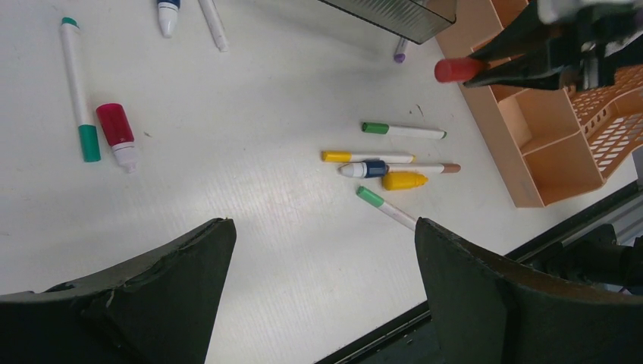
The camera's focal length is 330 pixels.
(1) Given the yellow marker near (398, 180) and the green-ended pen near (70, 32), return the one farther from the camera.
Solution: The yellow marker
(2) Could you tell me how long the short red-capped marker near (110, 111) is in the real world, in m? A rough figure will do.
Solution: 0.06m
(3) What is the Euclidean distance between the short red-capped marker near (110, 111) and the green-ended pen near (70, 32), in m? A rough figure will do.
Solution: 0.08m
